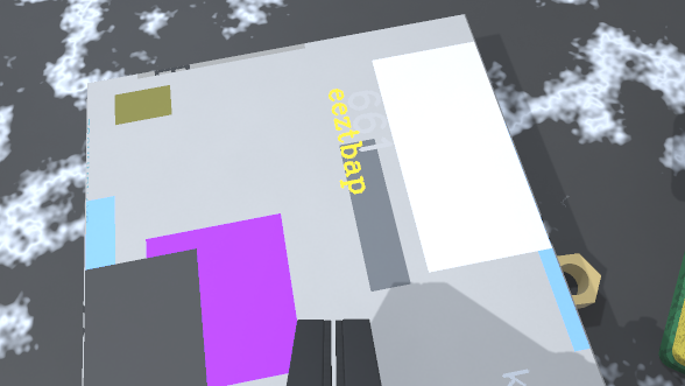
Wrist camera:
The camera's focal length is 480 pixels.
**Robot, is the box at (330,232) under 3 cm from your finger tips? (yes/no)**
No.

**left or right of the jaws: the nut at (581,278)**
Right.

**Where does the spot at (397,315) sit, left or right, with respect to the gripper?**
Right.

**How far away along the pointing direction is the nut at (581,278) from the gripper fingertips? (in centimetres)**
About 4.7 cm.

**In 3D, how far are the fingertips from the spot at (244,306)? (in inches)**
About 1.5 in.

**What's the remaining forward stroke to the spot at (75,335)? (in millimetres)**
About 46 mm.

